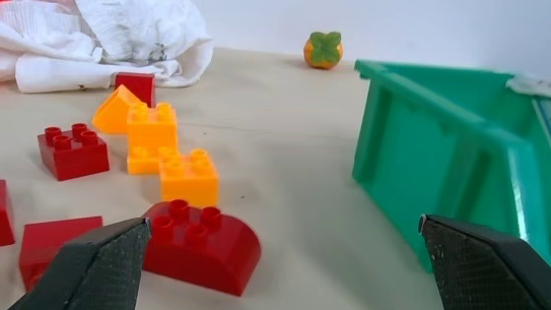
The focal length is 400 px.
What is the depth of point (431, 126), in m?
0.205
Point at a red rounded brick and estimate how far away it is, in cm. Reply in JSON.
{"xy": [198, 244], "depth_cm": 17.6}
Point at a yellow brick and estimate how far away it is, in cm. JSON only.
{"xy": [190, 176], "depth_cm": 23.0}
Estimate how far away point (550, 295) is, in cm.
6.2
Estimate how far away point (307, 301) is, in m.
0.187
